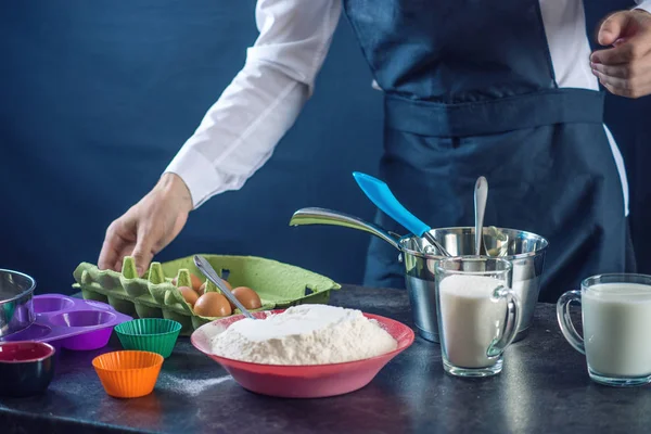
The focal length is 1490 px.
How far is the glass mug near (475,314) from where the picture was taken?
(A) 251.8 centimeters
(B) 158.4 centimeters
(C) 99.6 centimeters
(B)
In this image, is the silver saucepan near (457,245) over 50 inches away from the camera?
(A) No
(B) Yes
(B)
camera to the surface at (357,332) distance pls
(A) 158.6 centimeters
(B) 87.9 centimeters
(A)
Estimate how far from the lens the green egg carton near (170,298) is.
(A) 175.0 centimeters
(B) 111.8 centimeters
(A)
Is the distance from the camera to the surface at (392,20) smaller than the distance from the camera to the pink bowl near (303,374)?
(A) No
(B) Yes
(A)
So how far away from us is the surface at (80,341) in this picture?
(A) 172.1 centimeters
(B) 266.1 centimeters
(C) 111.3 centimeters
(A)
